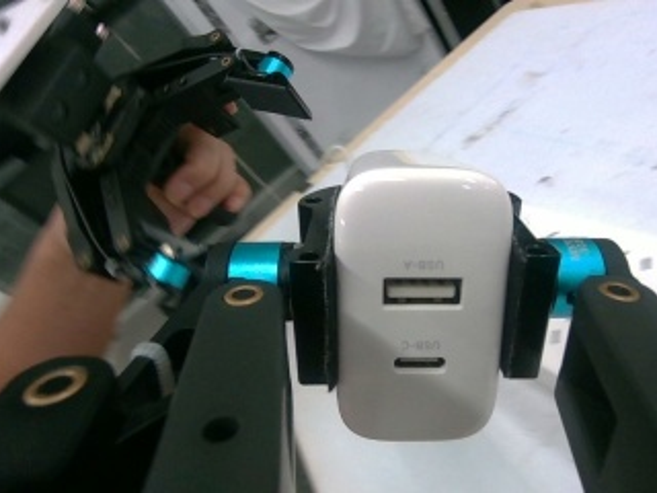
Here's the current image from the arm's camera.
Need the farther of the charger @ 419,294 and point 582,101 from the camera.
Point 582,101 lies farther out.
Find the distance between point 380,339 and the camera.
Depth: 3.6 in.
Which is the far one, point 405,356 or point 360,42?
That would be point 360,42.
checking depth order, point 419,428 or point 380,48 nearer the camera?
Pretty sure it's point 419,428.
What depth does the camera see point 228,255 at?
Approximately 3.7 in.
